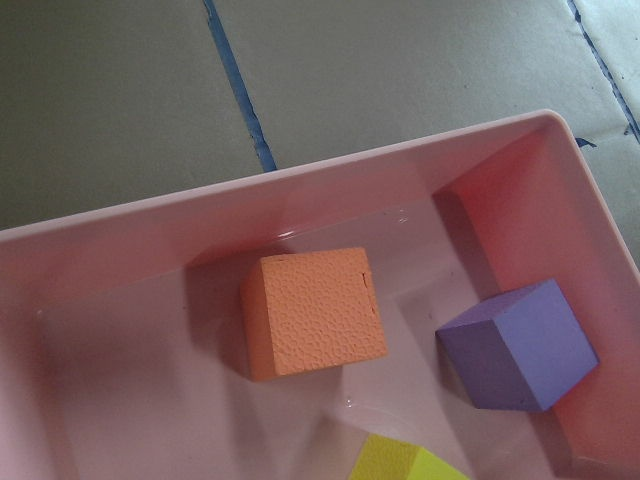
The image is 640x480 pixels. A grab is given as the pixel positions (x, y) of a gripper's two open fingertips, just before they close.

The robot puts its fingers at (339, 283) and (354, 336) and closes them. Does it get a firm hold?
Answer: No

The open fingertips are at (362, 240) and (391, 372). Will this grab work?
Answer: No

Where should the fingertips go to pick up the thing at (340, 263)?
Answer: [[324, 244], [344, 385]]

